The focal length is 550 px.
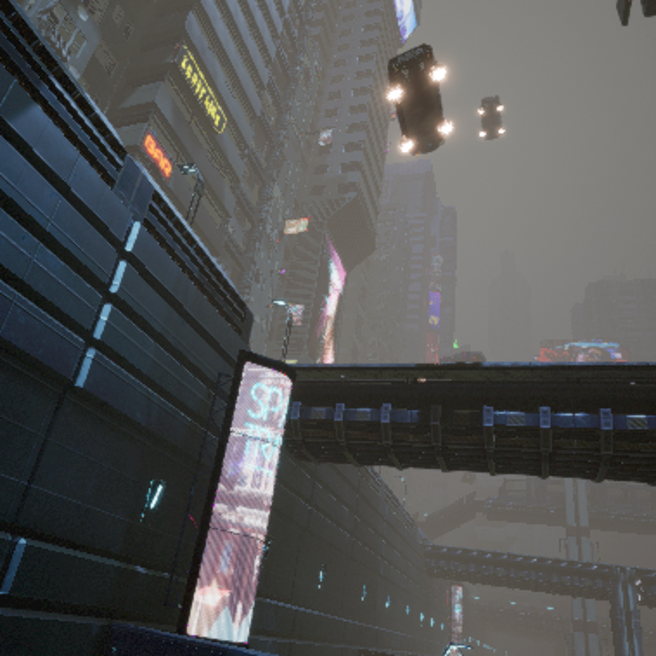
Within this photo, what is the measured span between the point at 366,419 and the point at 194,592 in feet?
21.2

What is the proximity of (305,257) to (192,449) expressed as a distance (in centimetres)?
4460

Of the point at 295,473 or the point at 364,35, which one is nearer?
the point at 295,473

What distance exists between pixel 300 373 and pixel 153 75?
70.3 ft

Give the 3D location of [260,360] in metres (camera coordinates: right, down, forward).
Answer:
(-1.75, 0.83, 13.92)

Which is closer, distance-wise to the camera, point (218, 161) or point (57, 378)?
point (57, 378)

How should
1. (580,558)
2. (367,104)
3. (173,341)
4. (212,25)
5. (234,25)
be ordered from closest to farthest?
(173,341) < (212,25) < (234,25) < (580,558) < (367,104)

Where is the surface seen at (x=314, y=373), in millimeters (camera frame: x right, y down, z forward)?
(-466, 1350, 16572)

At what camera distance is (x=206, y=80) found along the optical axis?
32.9 metres

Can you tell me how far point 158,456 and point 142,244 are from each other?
171 inches

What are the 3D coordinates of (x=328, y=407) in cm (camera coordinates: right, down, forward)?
(-5, 232, 1614)

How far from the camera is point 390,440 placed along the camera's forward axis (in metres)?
15.4

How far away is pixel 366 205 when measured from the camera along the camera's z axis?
61870mm

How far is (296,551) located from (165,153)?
20.3m

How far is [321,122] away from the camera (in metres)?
65.3

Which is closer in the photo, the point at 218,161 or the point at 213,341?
the point at 213,341

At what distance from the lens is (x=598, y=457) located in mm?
14128

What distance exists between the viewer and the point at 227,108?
34.7 m

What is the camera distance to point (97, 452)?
9608mm

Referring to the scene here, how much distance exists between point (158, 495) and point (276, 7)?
139 ft

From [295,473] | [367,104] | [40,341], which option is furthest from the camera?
[367,104]

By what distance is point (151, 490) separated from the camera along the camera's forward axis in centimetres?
1097

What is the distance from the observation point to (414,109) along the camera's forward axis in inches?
825
